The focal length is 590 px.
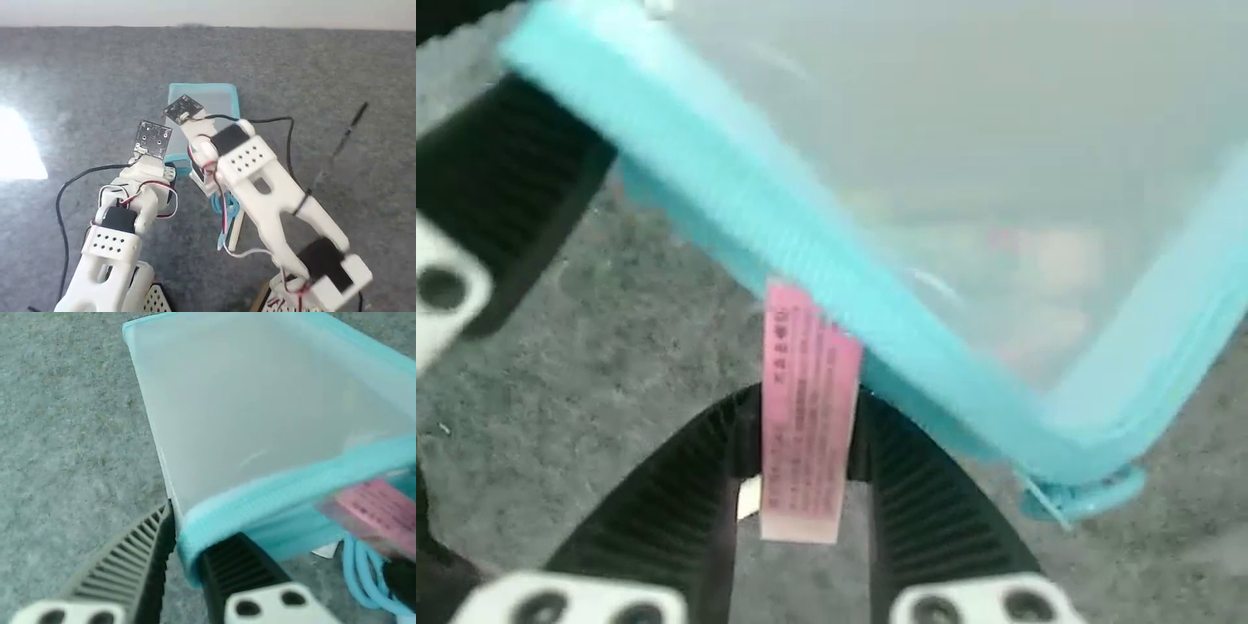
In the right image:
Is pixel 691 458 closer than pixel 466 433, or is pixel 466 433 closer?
pixel 691 458

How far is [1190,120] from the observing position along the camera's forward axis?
0.590ft

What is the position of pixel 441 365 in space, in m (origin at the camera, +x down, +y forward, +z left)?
(0.021, 0.208, 0.135)

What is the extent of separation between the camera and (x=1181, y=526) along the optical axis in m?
0.225

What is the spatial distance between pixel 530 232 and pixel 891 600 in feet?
0.224

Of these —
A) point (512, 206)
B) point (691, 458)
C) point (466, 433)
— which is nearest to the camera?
point (512, 206)

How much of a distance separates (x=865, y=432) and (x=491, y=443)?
16.5cm

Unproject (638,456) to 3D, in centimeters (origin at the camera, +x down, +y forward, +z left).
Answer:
(5.5, 21.8, 6.9)

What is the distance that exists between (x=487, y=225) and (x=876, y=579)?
71 millimetres

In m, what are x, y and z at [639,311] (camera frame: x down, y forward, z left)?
(0.002, 0.201, 0.063)

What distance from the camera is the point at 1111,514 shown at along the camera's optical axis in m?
0.223

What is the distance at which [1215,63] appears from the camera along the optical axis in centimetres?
17.5

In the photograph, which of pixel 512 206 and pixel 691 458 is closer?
pixel 512 206

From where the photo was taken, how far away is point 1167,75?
17.6 centimetres

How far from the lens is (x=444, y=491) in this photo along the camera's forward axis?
0.224 m

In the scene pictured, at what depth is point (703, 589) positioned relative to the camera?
0.263 feet

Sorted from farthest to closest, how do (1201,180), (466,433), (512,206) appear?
(466,433), (1201,180), (512,206)

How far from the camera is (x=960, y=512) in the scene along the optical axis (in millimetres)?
94

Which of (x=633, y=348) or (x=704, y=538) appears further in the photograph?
(x=633, y=348)

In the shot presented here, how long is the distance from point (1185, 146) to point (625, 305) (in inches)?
7.31

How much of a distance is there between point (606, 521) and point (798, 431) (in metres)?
0.044

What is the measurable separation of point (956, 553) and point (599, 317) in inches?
6.08

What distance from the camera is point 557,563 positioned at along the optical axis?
0.258ft
